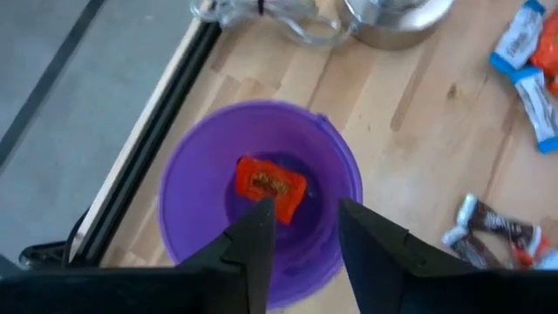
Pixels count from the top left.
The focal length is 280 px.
Which is closer to the camera if you compare pixel x=480, y=265 and pixel x=520, y=276? pixel x=520, y=276
Checking: how far is the purple cup located at x=200, y=192 from my camera right now in mm? Digits only. 261
Report the point-to-point distance between pixel x=246, y=248 and the purple cup located at x=200, y=192. (in mm) Digits only. 206
